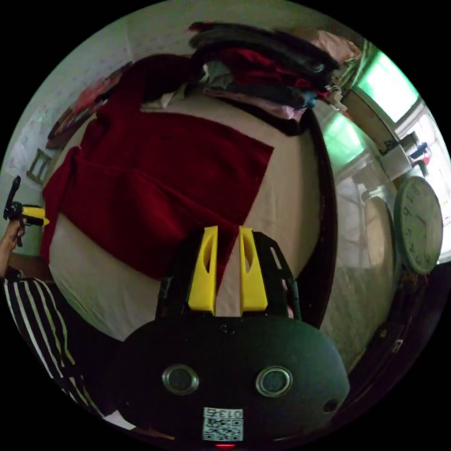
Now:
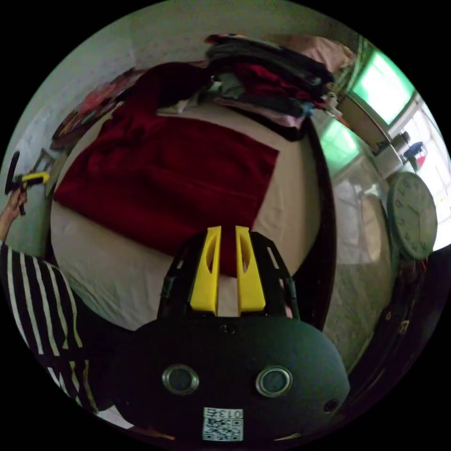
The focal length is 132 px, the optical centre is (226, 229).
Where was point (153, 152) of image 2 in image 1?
[134, 153]
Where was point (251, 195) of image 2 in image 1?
[237, 201]
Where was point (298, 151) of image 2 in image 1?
[297, 147]
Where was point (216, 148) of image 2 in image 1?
[200, 145]
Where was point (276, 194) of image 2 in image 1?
[268, 199]
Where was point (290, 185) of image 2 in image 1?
[285, 188]
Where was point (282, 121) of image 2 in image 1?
[279, 113]
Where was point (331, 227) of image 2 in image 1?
[330, 240]
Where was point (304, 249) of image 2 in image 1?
[297, 263]
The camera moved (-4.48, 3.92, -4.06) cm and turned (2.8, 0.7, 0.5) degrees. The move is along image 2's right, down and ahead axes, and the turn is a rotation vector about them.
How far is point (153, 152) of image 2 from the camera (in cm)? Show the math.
Same point in image 1: (134, 153)
Lens distortion: too large to triangulate
Estimated depth: about 33.5 cm
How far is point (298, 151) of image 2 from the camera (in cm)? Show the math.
Same point in image 1: (297, 147)
Lens distortion: too large to triangulate
Estimated depth: about 40.2 cm
